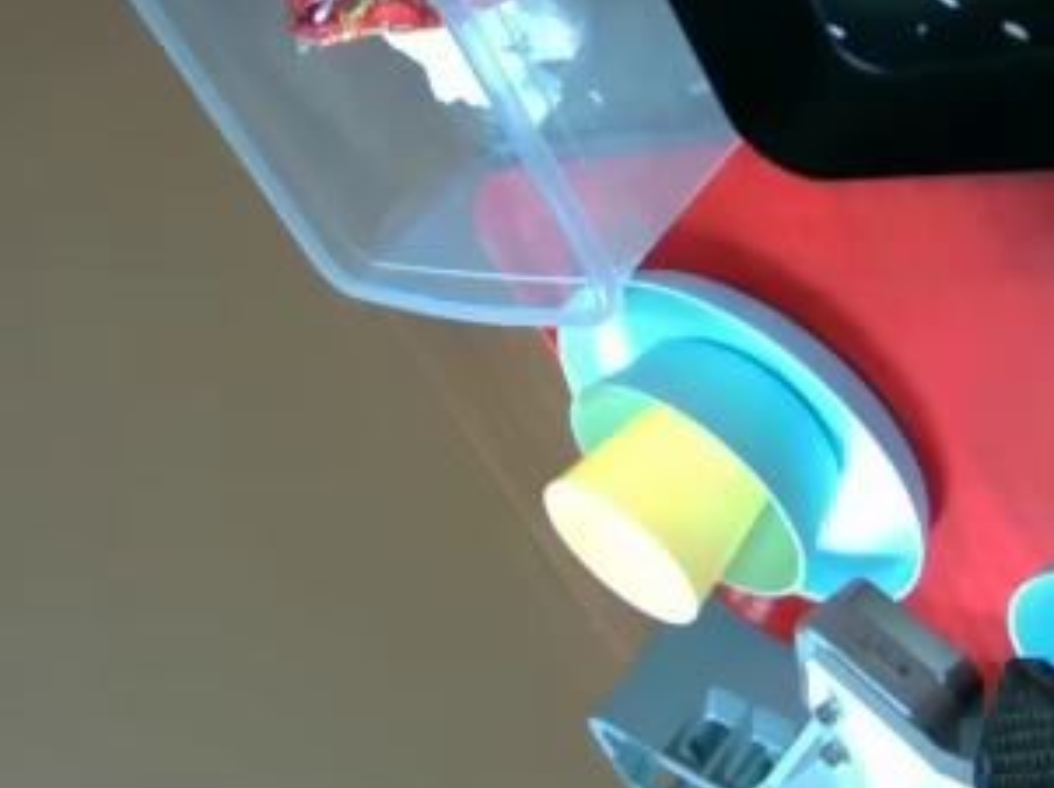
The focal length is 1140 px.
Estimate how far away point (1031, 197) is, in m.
0.318
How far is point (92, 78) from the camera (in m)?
0.645
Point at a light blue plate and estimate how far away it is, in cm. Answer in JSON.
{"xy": [870, 541], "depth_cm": 46.6}
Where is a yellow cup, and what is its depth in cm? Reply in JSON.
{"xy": [660, 499], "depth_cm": 43.3}
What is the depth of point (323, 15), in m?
0.396
